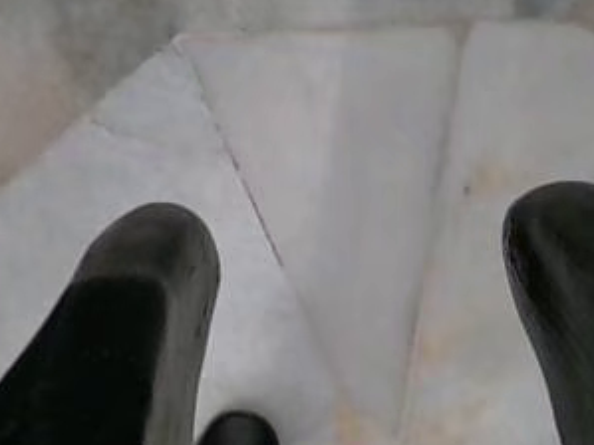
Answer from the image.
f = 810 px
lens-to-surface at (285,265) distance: 63.5 centimeters.
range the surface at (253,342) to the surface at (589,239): 55.9 centimeters.
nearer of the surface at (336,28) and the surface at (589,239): The surface at (589,239).
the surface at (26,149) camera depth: 62.9 centimeters.
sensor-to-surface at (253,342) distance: 63.4 centimeters.
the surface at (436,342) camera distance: 63.7 centimeters.
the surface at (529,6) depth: 64.1 centimeters.
